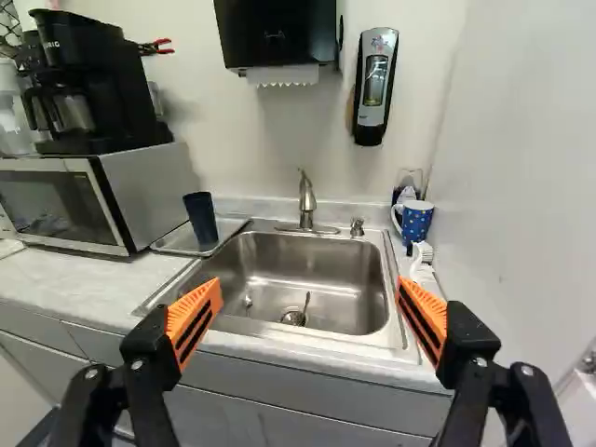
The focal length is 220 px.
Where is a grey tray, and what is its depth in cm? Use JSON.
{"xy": [181, 241], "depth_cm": 79.0}
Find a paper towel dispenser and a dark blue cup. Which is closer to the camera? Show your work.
Paper towel dispenser: at (264, 33), depth ~ 51.3 cm
Dark blue cup: at (197, 202), depth ~ 71.0 cm
Depths: 51.3 < 71.0
Closer: paper towel dispenser
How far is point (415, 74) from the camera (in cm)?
67.6
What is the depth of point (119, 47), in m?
0.594
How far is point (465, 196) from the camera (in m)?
0.496
